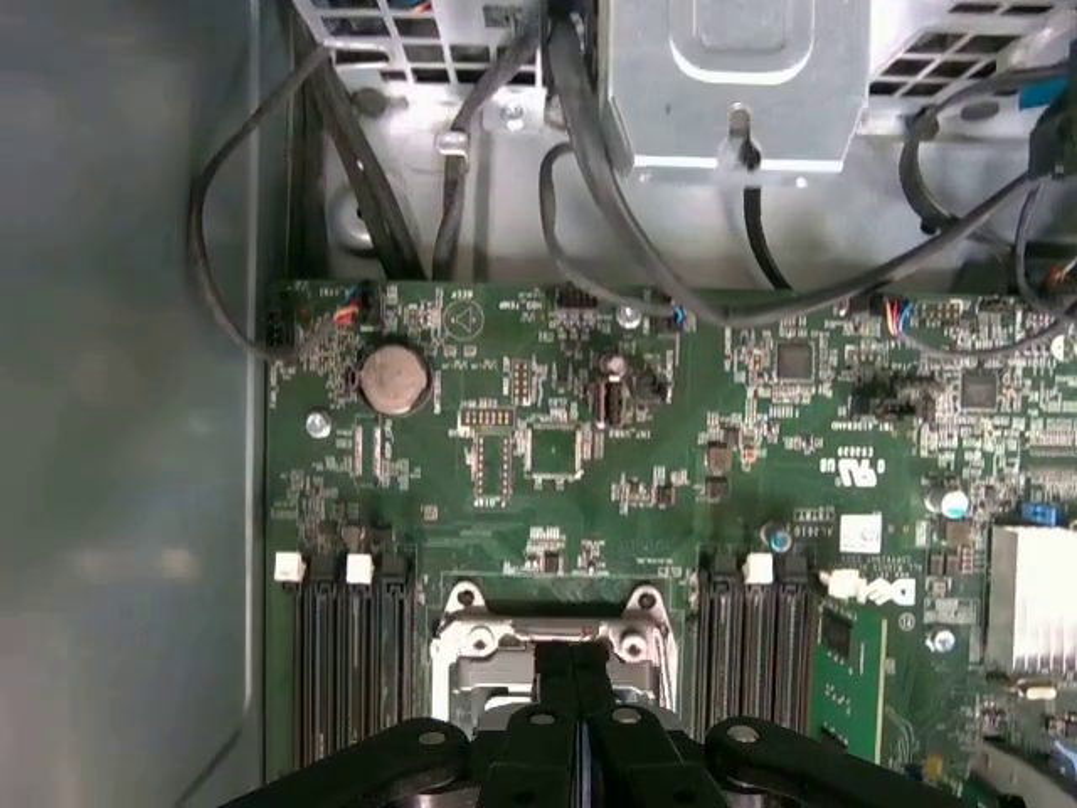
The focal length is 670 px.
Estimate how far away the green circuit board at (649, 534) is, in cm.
20.9
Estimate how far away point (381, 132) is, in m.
0.22
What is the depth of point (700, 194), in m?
0.22
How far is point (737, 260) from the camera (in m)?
0.22
